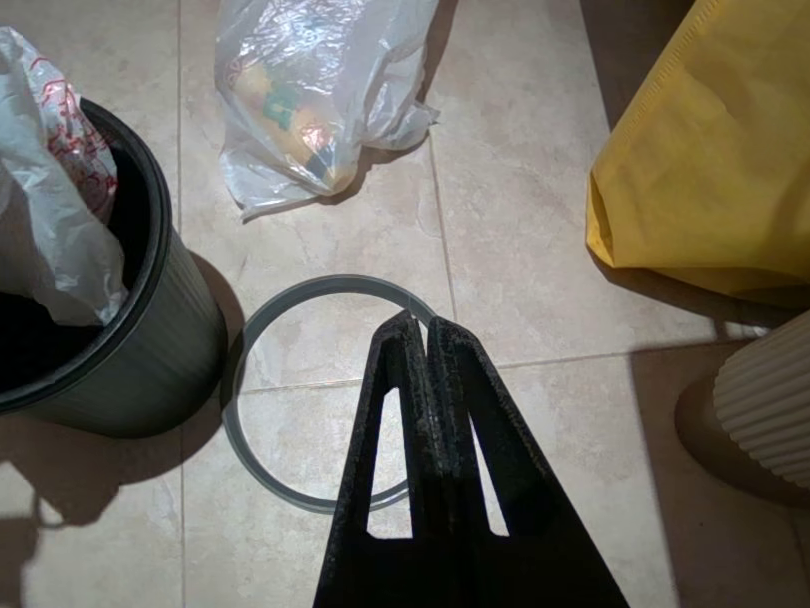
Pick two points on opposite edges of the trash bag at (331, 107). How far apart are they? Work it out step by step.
Real size ≈ 22.5 cm
Opposite edges: (225, 109), (427, 107)
Size in the image = √((427 − 225)² + (109 − 107)²) = 202 px
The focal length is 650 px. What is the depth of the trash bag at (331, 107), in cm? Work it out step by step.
Depth = focal length × real size / size in the image = 650 × 22.5 / 202 = 72.4 cm
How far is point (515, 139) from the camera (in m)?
0.747
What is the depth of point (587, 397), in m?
0.666
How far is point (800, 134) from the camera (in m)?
0.470
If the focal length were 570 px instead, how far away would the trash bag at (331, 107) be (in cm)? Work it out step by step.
Depth = focal length × real size / size in the image = 570 × 22.5 / 202 = 63.5 cm
